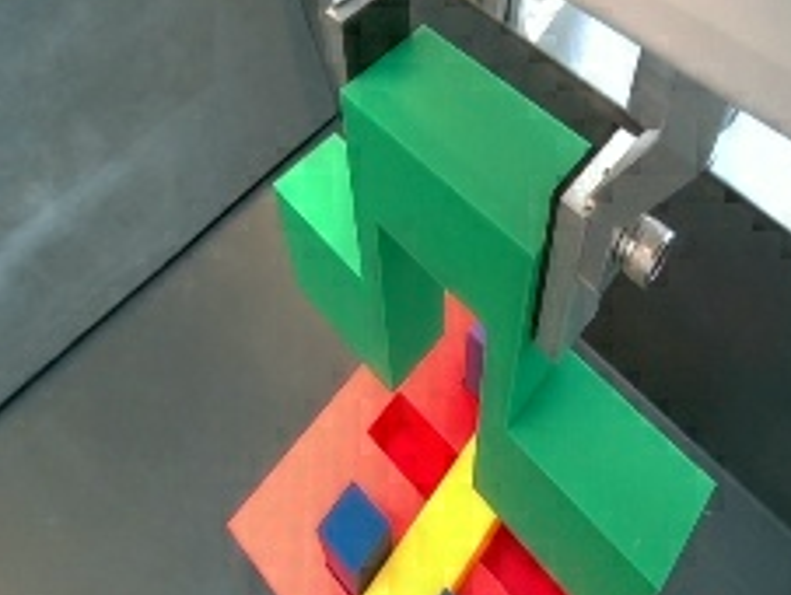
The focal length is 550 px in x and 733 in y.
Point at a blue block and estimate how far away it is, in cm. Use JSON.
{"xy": [355, 537], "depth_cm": 30.2}
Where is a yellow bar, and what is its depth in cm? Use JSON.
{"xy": [439, 551], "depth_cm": 32.5}
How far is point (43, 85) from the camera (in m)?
0.46
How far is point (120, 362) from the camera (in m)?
0.47
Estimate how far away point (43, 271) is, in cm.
45.9
